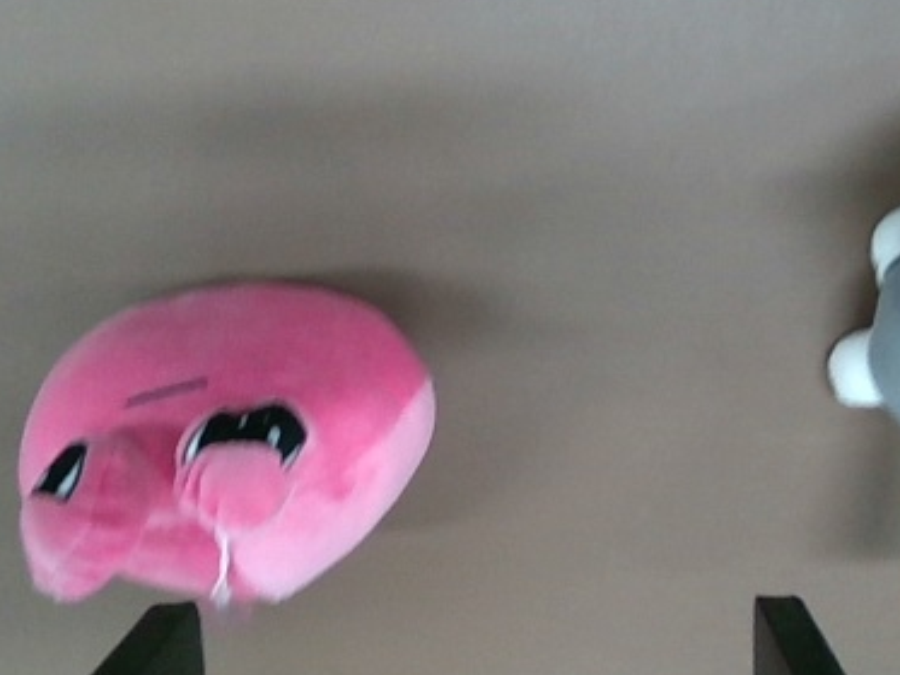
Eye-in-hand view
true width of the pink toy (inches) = 6.9
